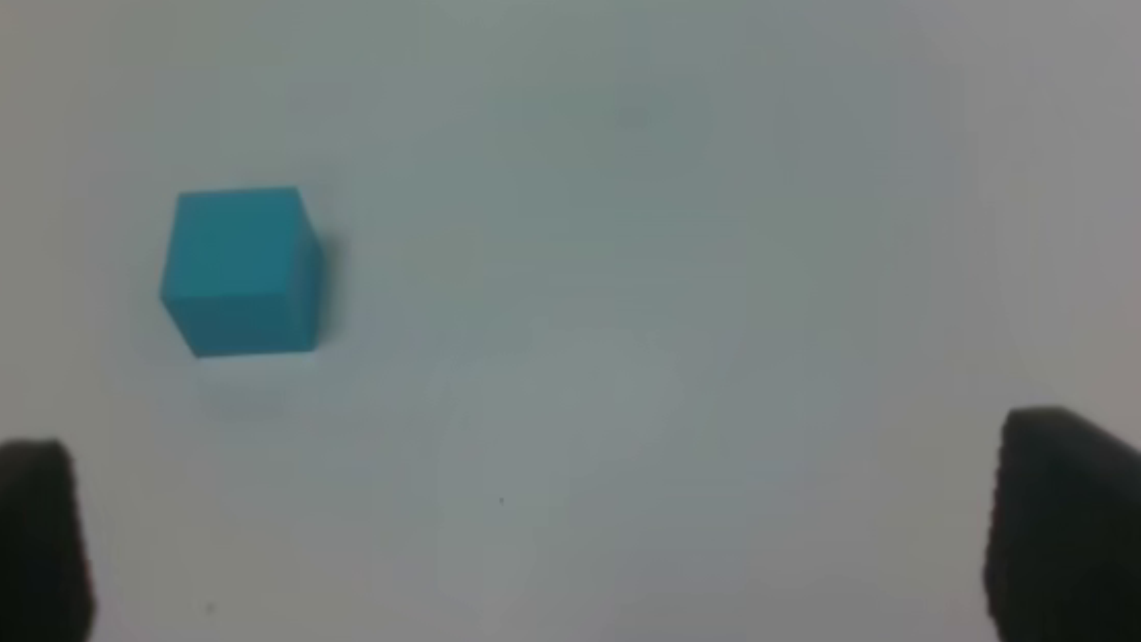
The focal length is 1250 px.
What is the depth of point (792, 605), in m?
0.353
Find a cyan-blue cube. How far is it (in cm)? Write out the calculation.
Position in the image: (243, 270)
Opposite edges: (239, 189), (245, 355)
Size in pixels = √((245 − 239)² + (355 − 189)²) = 166 px
True size ≈ 5.5 cm
Depth = focal length × true size / size in pixels = 1250 × 5.5 / 166 = 41.4 cm
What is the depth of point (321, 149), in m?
0.474
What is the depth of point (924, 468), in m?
0.376
